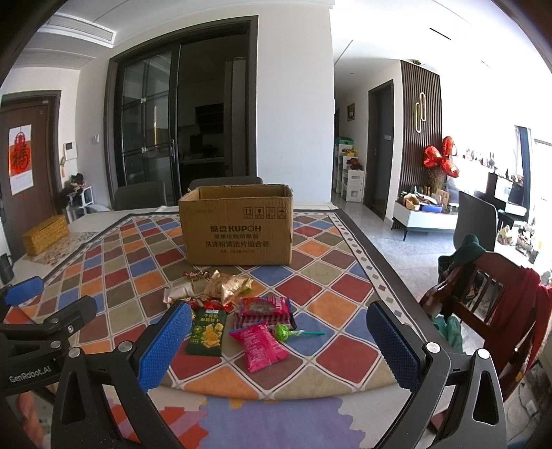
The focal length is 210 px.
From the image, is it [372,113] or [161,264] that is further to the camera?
[372,113]

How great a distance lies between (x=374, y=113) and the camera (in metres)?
2.912

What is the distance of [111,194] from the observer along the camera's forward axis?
164.7 cm

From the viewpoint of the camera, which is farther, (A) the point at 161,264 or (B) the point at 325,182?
(B) the point at 325,182

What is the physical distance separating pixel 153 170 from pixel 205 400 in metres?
2.053

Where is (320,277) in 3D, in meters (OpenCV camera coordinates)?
(0.084, 0.080, 0.424)

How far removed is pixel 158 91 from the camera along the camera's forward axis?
1358 mm

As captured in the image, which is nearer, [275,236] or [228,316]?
[228,316]

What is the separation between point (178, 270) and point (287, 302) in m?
0.262

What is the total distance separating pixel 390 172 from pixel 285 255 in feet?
9.726

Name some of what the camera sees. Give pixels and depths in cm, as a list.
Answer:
- pink packet (259, 345): 24.4 cm
- gold crinkled bag (226, 284): 33.6 cm
- open cardboard box (238, 227): 41.5 cm
- red-purple pack (265, 307): 31.5 cm
- dark green cracker pack (206, 332): 27.5 cm

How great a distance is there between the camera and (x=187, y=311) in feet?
0.325

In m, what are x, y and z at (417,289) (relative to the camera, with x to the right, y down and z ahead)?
(1.140, 0.431, 1.454)

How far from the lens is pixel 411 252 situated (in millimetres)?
2005

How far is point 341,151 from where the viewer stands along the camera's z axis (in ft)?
12.856

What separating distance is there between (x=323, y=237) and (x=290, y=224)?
0.690ft

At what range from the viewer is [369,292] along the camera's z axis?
373mm

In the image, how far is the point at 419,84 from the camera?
5.708ft
